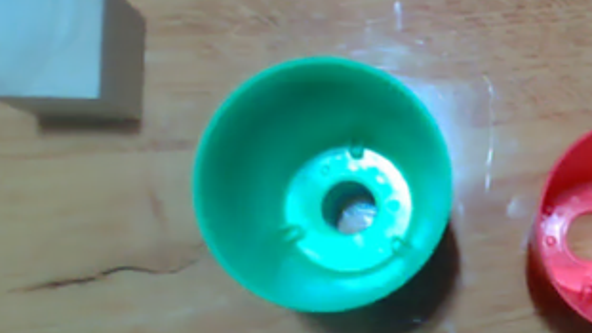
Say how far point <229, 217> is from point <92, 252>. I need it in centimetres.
14.3
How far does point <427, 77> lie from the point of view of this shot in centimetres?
39.5
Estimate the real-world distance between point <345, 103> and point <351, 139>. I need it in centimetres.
4.5
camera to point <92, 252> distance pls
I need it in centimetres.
40.7
